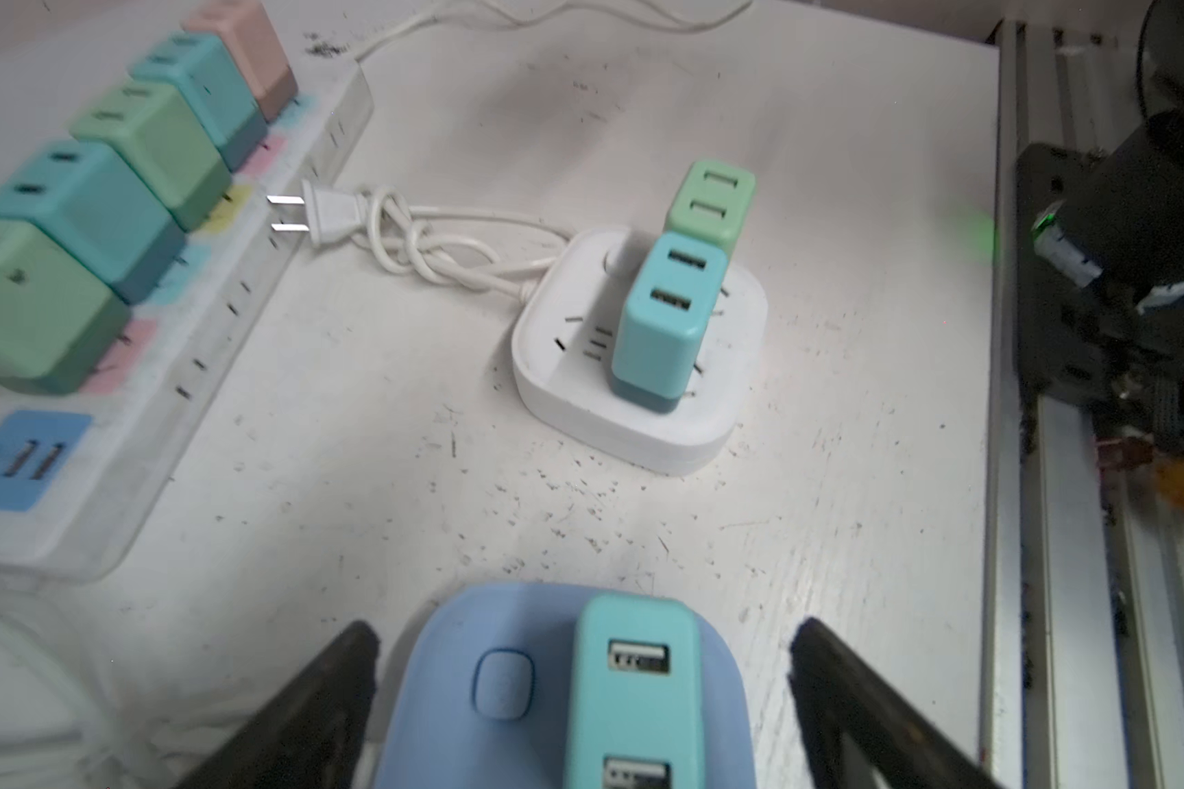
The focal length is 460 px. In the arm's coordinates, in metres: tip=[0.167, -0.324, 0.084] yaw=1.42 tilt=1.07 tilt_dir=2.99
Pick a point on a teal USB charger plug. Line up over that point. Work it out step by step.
Teal USB charger plug: at (636, 673)
Where the gripper would land: (577, 647)
Gap right in the image: about 0.012 m
Gap up in the image: about -0.004 m
Image right, in the arm's axes = (cos(yaw), sin(yaw)) = (cos(1.42), sin(1.42)) = (0.150, 0.989)
Image up, in the arm's axes = (-sin(yaw), cos(yaw)) = (-0.989, 0.150)
Move = gap right * image right + gap up * image up = 0.012 * (0.150, 0.989) + (-0.004) * (-0.989, 0.150) = (0.006, 0.011) m
Target = tip + move = (0.167, -0.324) + (0.006, 0.011) = (0.173, -0.313) m
Distance to move = sqrt(0.006^2 + 0.011^2) = 0.013 m
Lined up already (within 0.02 m)? 0.013 < 0.02, so yes
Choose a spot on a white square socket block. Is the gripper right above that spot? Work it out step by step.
White square socket block: at (563, 339)
Where the gripper would land: (577, 647)
Gap right in the image: about -0.005 m
Gap up in the image: about 0.108 m
Image right, in the arm's axes = (cos(yaw), sin(yaw)) = (cos(1.42), sin(1.42)) = (0.150, 0.989)
Image up, in the arm's axes = (-sin(yaw), cos(yaw)) = (-0.989, 0.150)
Move = gap right * image right + gap up * image up = -0.005 * (0.150, 0.989) + 0.108 * (-0.989, 0.150) = (-0.108, 0.011) m
Target = tip + move = (0.167, -0.324) + (-0.108, 0.011) = (0.059, -0.313) m
Distance to move = sqrt((-0.108)^2 + 0.011^2) = 0.109 m
Lined up (within 0.02 m)? 0.109 >= 0.02, so no
